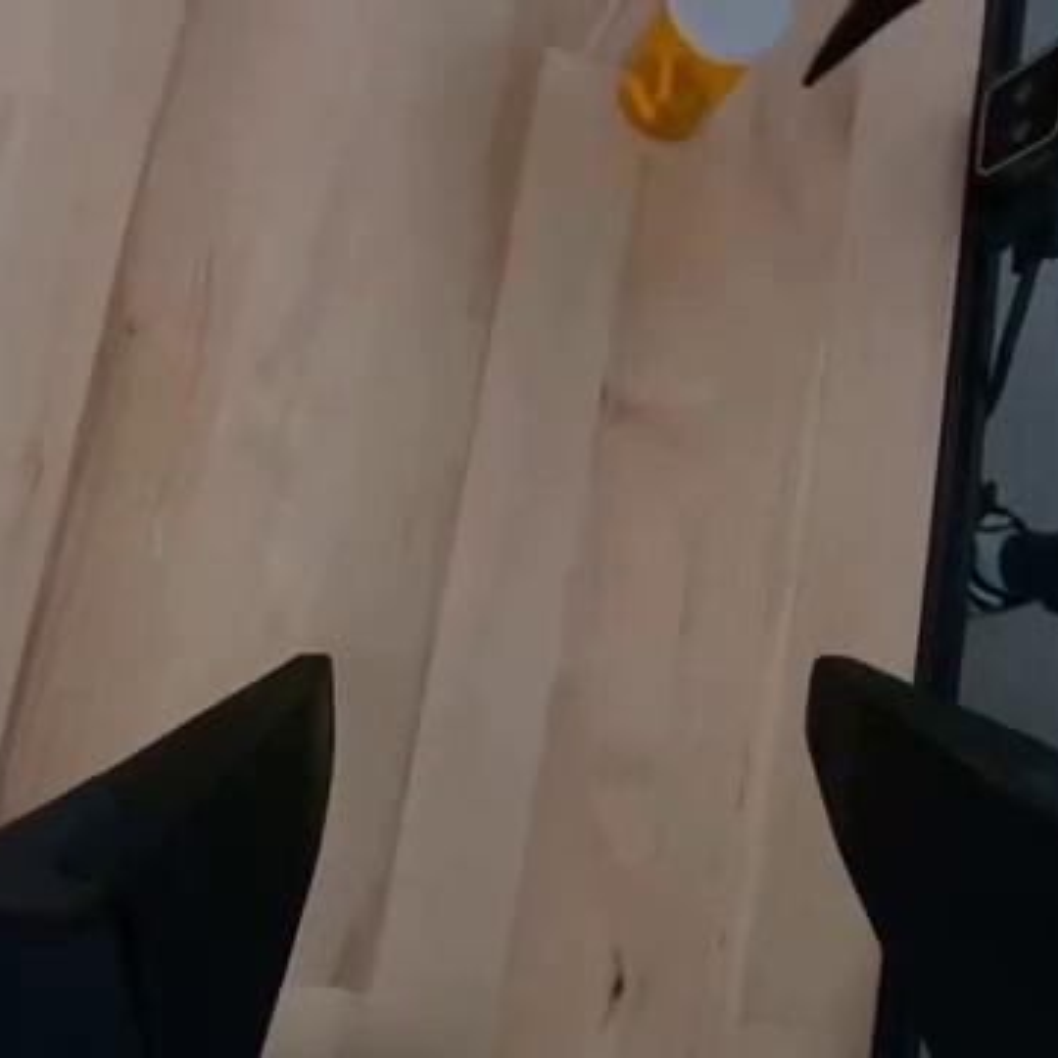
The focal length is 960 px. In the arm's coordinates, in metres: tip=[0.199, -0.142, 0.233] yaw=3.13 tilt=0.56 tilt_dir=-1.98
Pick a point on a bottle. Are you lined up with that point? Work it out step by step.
Bottle: at (683, 57)
Going straight down, the gripper lands at: (368, 700)
Gap right in the picture ≈ 0.100 m
Gap up in the picture ≈ 0.228 m
Picture right, in the arm's axes = (cos(yaw), sin(yaw)) = (cos(3.13), sin(3.13)) = (-1.000, 0.012)
Picture up, in the arm's axes = (-sin(yaw), cos(yaw)) = (-0.012, -1.000)
Move = gap right × picture right + gap up × picture up = 0.100 × (-1.000, 0.012) + 0.228 × (-0.012, -1.000) = (-0.103, -0.227) m
Target = tip + move = (0.199, -0.142) + (-0.103, -0.227) = (0.096, -0.369) m
Distance to move = √((-0.103)² + (-0.227)²) = 0.249 m
Lined up (within 0.02 m)? 0.249 ≥ 0.02, so no
